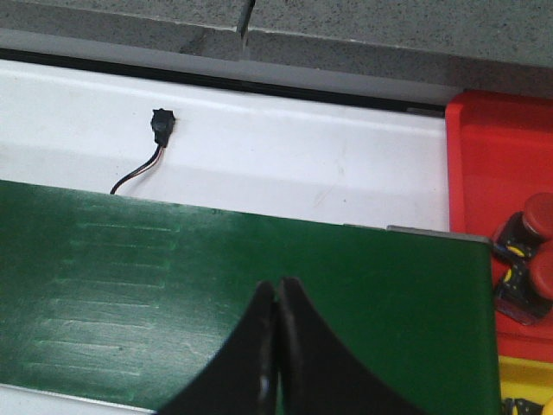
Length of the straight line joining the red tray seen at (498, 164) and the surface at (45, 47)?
Roughly 495 mm.
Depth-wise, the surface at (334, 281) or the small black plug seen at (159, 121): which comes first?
The surface at (334, 281).
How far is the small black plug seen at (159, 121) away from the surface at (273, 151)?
Roughly 121 mm.
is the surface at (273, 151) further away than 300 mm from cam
Yes.
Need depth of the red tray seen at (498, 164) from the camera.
Roughly 425 mm.
